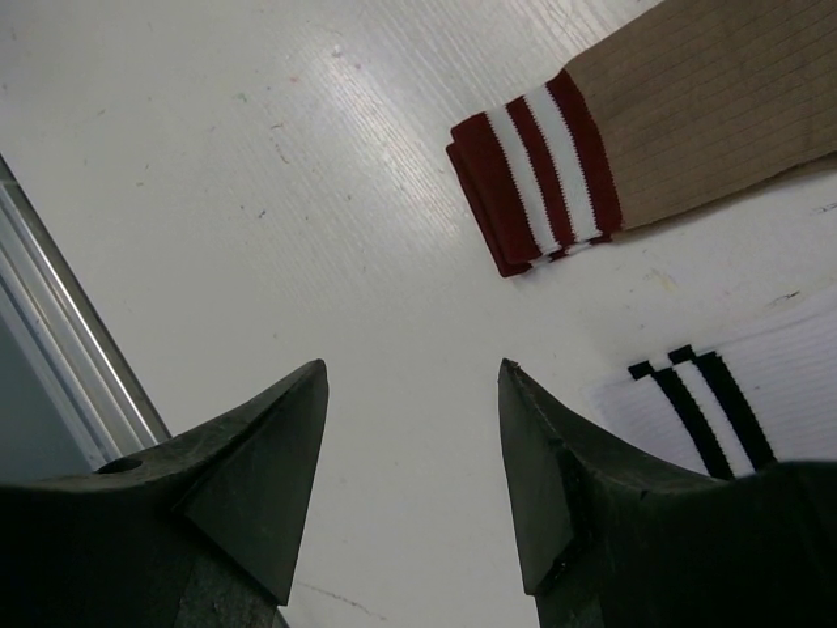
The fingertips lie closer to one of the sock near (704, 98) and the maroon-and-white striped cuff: the maroon-and-white striped cuff.
